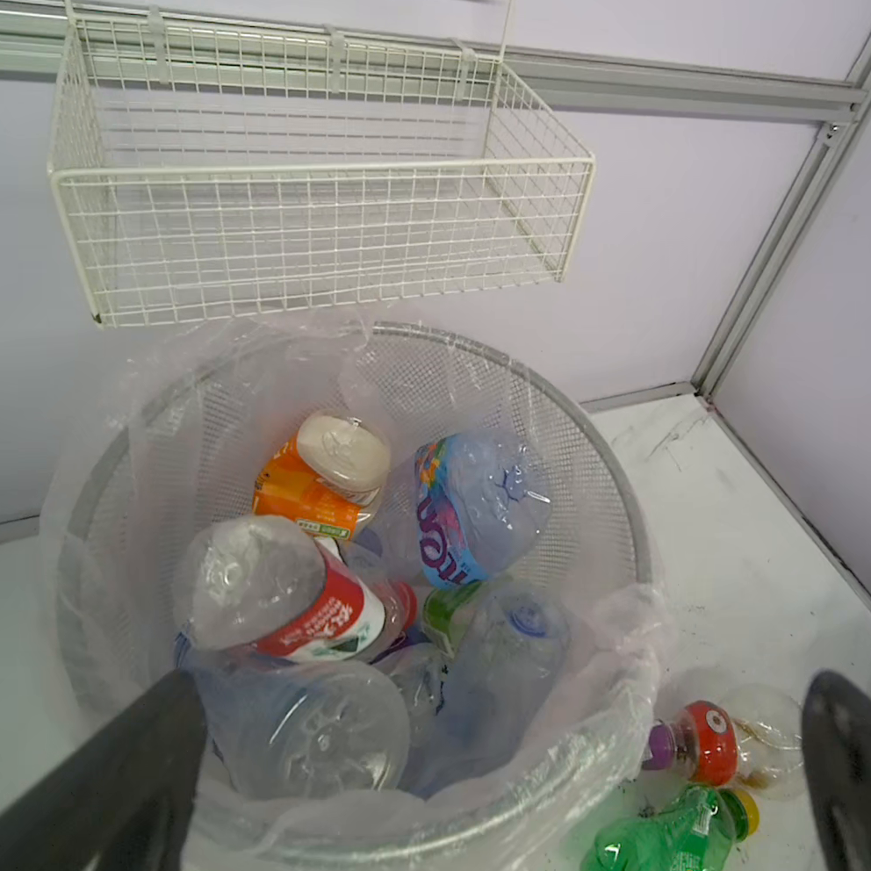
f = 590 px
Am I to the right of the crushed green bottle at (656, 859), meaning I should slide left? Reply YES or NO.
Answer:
NO
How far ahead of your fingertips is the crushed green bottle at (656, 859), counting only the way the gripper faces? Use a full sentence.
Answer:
Along the tool axis, the crushed green bottle at (656, 859) sits beyond the tool tip by 15.3 cm.
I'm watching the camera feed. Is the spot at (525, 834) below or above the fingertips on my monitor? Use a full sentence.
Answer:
The spot at (525, 834) appears below the fingertips in the image.
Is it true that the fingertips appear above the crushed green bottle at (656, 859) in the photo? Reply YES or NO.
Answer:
YES.
